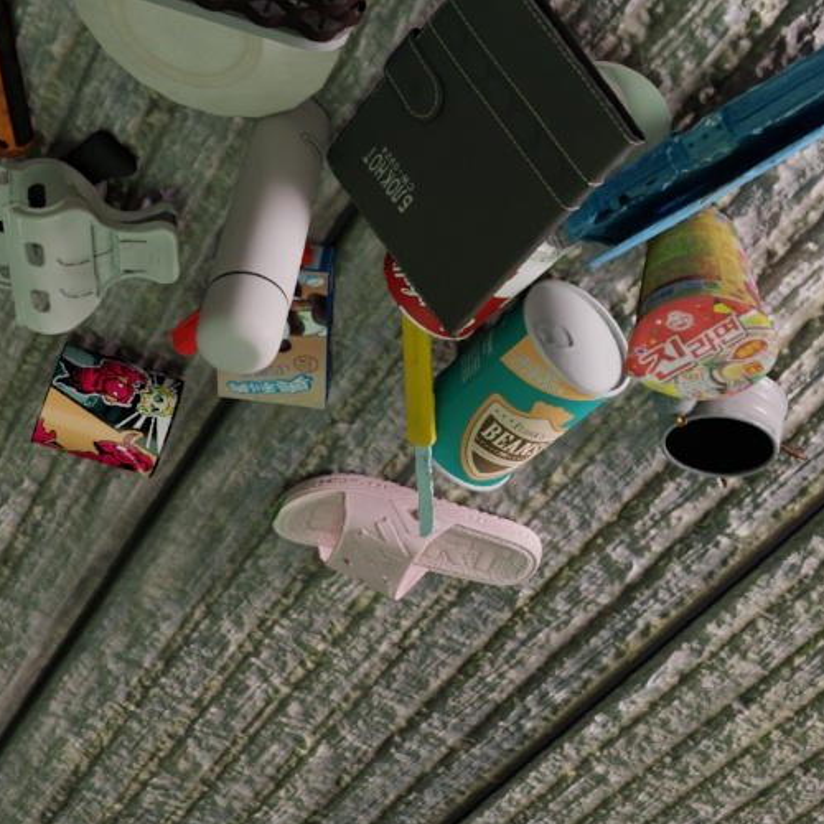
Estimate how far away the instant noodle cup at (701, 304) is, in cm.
105.6
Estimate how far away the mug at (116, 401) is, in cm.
121.7
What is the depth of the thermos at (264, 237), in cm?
96.5
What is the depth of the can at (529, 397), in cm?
114.0
